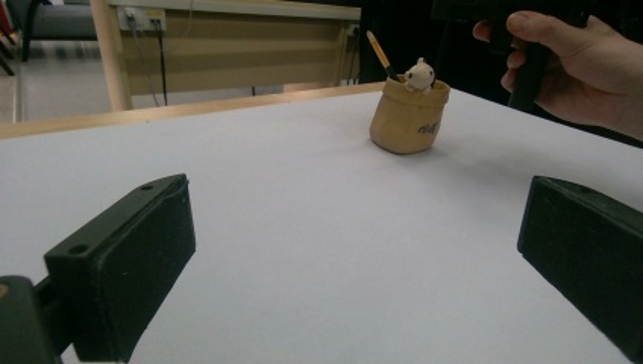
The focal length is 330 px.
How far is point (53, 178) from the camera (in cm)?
26.6
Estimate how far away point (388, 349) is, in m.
0.174
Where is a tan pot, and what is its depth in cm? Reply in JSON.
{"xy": [405, 125], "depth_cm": 36.8}
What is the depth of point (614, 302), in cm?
7.3
